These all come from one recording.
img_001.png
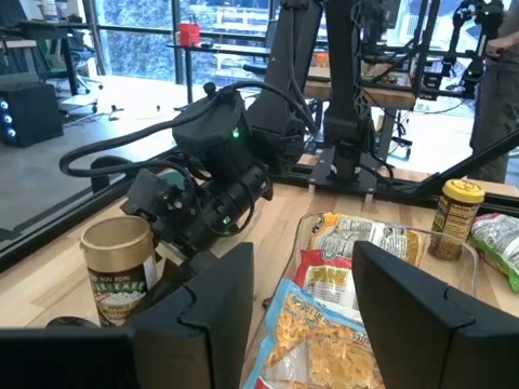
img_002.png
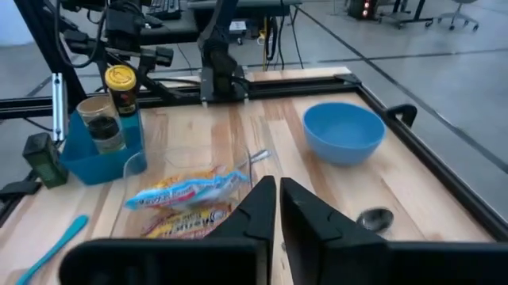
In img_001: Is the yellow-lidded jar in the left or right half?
right

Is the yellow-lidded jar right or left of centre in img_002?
left

